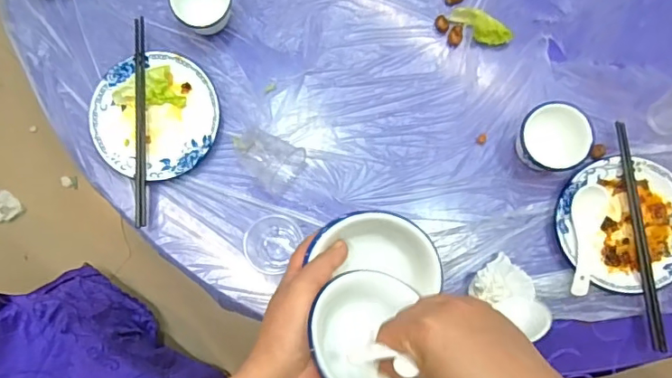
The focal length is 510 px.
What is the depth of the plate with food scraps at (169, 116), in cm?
63.7
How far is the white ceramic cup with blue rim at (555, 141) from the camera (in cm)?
60.0
